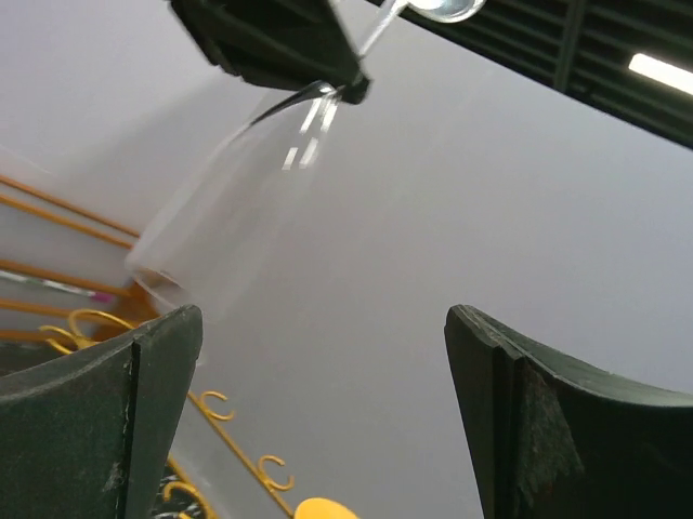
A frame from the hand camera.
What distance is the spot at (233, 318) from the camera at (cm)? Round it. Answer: 86 cm
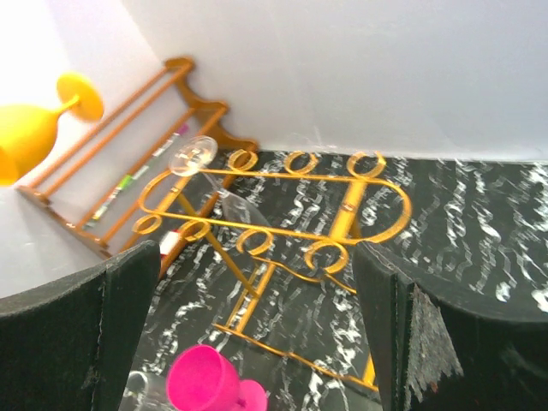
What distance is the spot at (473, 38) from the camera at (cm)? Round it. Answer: 55 cm
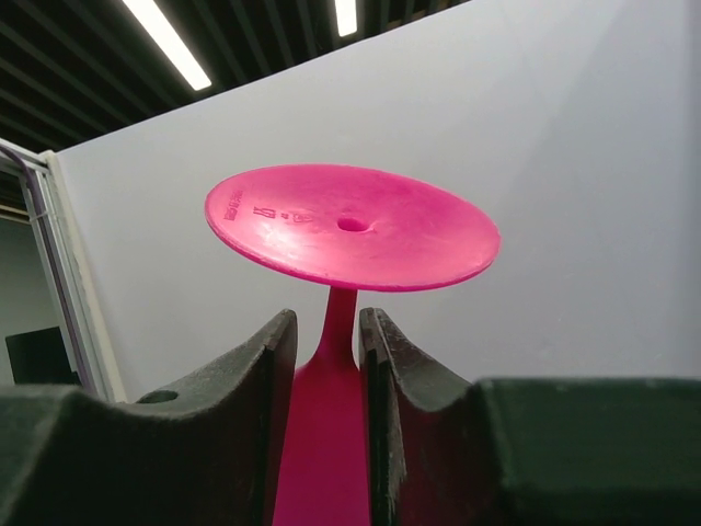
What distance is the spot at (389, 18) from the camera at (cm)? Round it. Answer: 255 cm
